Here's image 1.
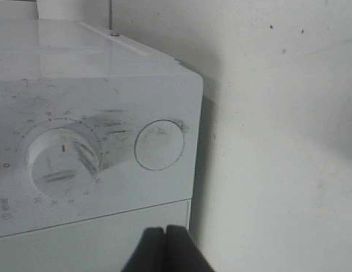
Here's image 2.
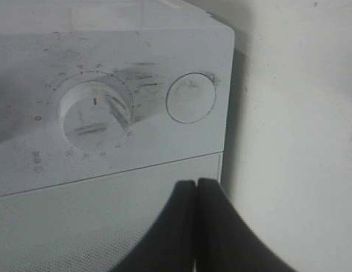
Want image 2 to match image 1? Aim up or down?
up
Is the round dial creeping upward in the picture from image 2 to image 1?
no
